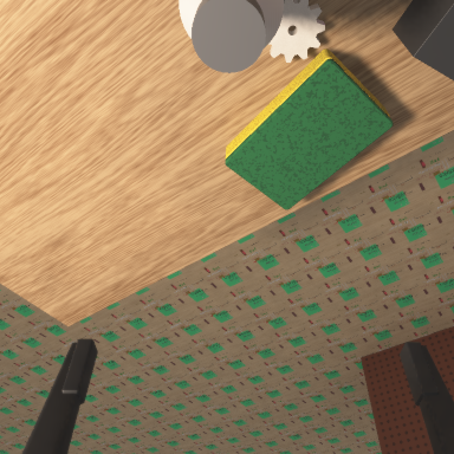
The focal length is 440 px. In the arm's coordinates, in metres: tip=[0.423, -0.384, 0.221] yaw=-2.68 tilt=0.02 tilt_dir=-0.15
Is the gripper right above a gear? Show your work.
Gear: pixel (302, 32)
Spot straight below the gripper: (248, 56)
Error right in the image ≈ 0.036 m
Error up in the image ≈ 0.021 m
Image right, in the arm's axes = (cos(yaw), sin(yaw)) = (cos(-2.68), sin(-2.68)) = (-0.895, -0.445)
Image up, in the arm's axes = (-sin(yaw), cos(yaw)) = (0.445, -0.895)
Move = error right * image right + error up * image up = 0.036 * (-0.895, -0.445) + 0.021 * (0.445, -0.895) = (-0.023, -0.035) m
Target = tip + move = (0.423, -0.384) + (-0.023, -0.035) = (0.400, -0.419) m
Length of the move = sqrt((-0.023)^2 + (-0.035)^2) = 0.042 m
Lined up (within 0.02 m)? 0.042 >= 0.02, so no
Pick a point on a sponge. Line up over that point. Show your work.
Sponge: pixel (307, 131)
Spot straight below the gripper: (248, 56)
Error right in the image ≈ 0.046 m
Error up in the image ≈ -0.044 m
Image right, in the arm's axes = (cos(yaw), sin(yaw)) = (cos(-2.68), sin(-2.68)) = (-0.895, -0.445)
Image up, in the arm's axes = (-sin(yaw), cos(yaw)) = (0.445, -0.895)
Move = error right * image right + error up * image up = 0.046 * (-0.895, -0.445) + (-0.044) * (0.445, -0.895) = (-0.061, 0.019) m
Target = tip + move = (0.423, -0.384) + (-0.061, 0.019) = (0.362, -0.365) m
Length of the move = sqrt((-0.061)^2 + 0.019^2) = 0.064 m
Lined up before the move (within 0.02 m)? 0.064 >= 0.02, so no
